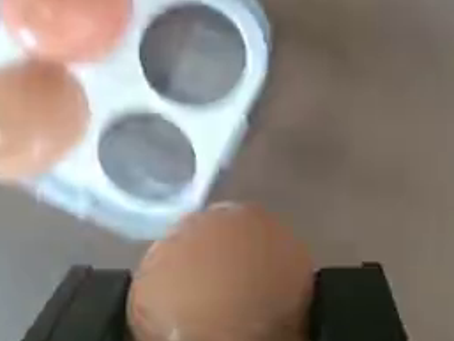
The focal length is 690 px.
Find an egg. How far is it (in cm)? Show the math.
Pixel: (219, 304)
Edge pixels: (127, 300), (306, 321)
Size in the image = sqrt((306 - 127)^2 + (321 - 300)^2) = 180 px
Physical size ≈ 3.3 cm
Depth = focal length * physical size / size in the image = 690 * 3.3 / 180 = 12.7 cm
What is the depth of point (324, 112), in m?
0.285
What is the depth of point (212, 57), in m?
0.281
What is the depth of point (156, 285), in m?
0.122
